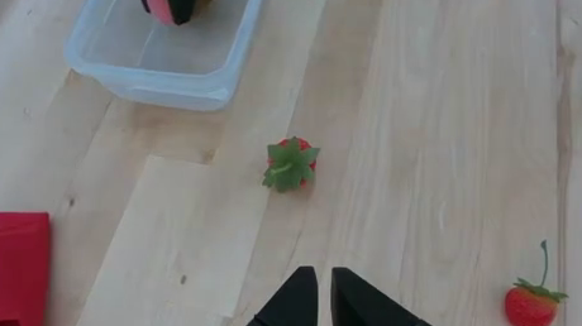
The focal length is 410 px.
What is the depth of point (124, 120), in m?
0.306
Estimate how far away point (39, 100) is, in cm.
31.7
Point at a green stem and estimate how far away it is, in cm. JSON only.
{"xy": [543, 240], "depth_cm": 25.6}
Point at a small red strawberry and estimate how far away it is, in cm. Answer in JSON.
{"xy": [532, 301], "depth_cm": 22.5}
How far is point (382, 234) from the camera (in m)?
0.263
